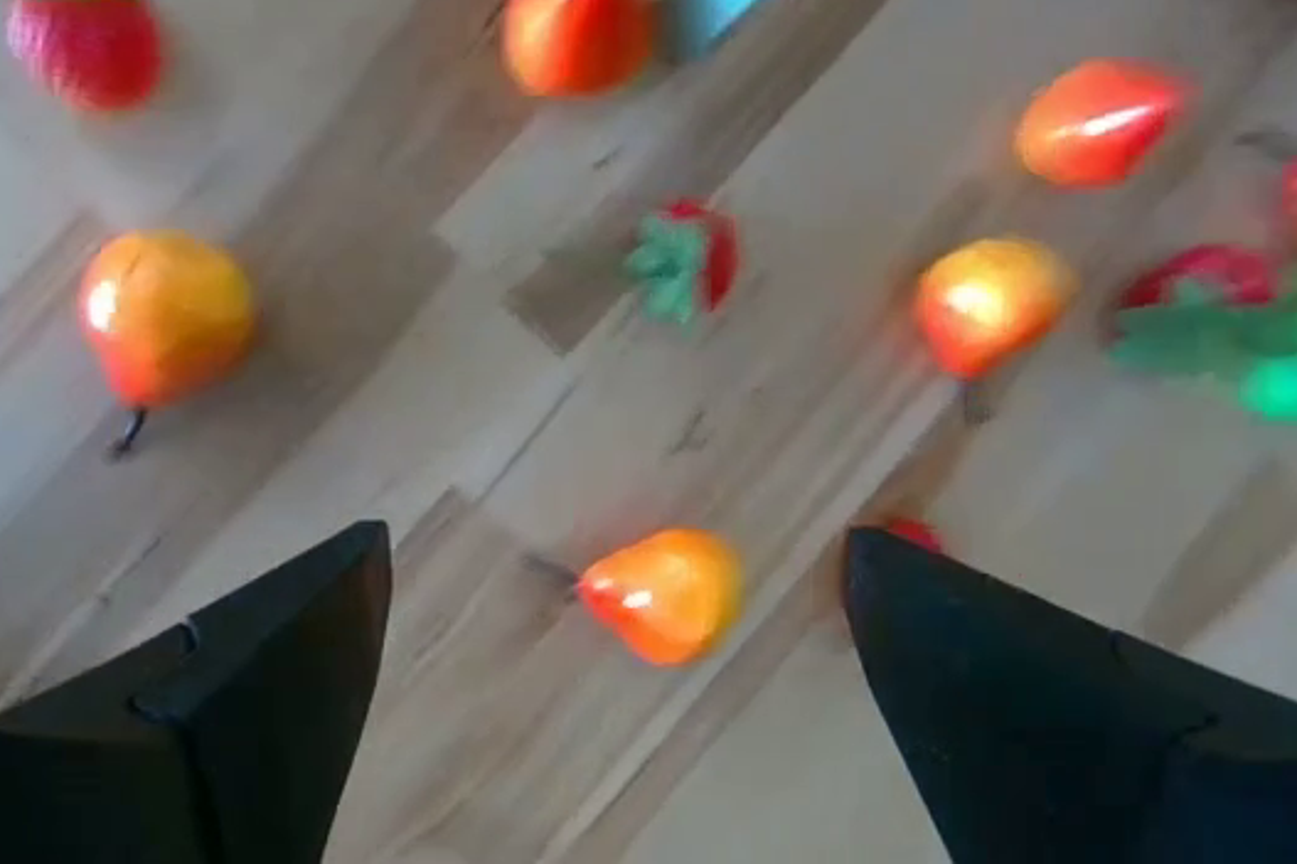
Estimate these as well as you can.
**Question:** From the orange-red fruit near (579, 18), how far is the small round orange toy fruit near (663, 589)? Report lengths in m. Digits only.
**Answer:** 0.122

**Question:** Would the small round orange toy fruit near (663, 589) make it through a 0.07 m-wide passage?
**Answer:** yes

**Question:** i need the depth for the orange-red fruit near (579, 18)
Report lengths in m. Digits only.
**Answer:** 0.158

